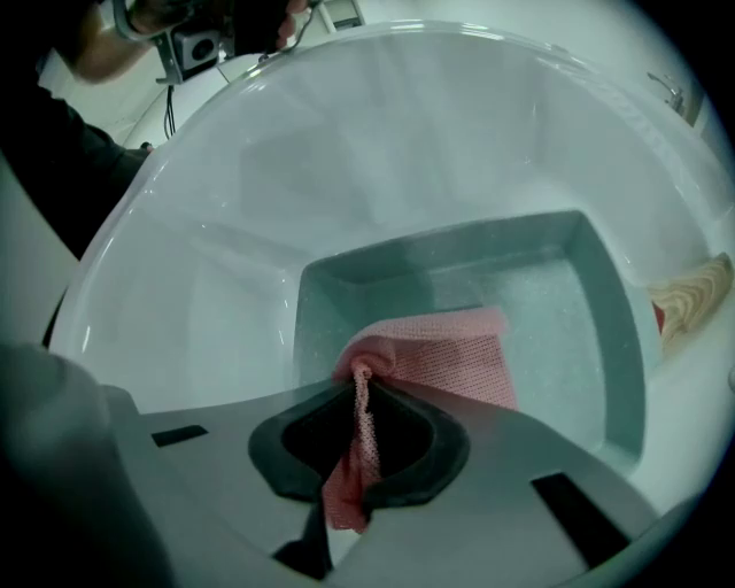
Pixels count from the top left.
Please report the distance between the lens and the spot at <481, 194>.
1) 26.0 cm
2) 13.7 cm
2)
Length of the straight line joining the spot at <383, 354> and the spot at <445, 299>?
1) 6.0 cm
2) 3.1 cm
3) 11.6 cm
1)
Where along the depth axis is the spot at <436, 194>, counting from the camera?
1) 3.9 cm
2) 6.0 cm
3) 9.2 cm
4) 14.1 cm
4)
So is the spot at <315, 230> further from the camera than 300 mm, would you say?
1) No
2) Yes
1)
